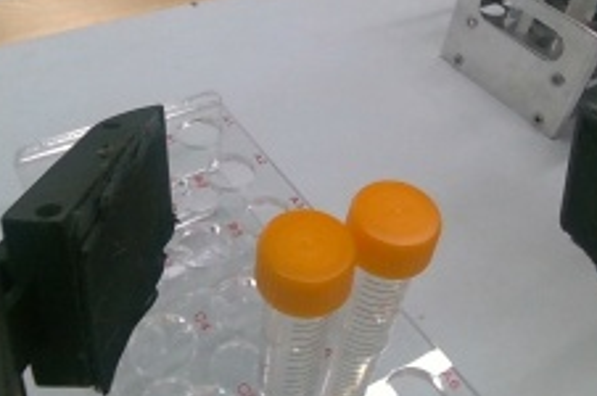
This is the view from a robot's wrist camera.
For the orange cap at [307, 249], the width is 2 centimeters.
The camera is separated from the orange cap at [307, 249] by 12 centimeters.
